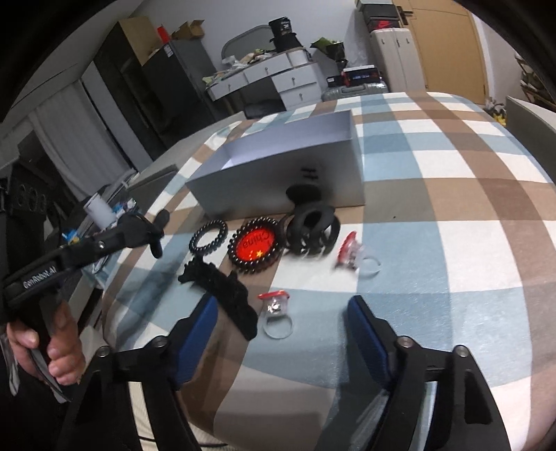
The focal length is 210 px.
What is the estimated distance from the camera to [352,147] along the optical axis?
143 mm

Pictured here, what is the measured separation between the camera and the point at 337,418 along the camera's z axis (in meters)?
0.081

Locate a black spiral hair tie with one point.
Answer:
(207, 237)

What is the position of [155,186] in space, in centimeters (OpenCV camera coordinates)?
(-39.1, -16.7, 55.5)

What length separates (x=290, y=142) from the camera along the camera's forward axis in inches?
9.71

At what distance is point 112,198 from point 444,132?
6.176ft

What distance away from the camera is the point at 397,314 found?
0.109 metres

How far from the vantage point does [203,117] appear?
1.725m

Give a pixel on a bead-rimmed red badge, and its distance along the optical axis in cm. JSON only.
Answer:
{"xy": [254, 246], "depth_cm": 18.5}

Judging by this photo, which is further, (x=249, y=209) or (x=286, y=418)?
(x=249, y=209)

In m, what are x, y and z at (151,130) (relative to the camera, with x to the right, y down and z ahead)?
(-1.629, -1.365, 2.008)

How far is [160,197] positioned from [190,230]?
0.220 m

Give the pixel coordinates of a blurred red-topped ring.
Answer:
(354, 255)

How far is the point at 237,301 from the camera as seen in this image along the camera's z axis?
0.482 feet

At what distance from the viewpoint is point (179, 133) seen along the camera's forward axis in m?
1.945

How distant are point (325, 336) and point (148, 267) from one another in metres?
0.252

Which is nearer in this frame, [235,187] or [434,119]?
[235,187]

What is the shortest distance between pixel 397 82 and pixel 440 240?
1.622 m

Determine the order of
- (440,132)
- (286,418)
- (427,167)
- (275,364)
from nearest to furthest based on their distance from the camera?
(286,418)
(275,364)
(427,167)
(440,132)

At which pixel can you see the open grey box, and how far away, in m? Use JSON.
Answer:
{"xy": [278, 177], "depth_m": 0.182}

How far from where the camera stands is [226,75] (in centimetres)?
138.0
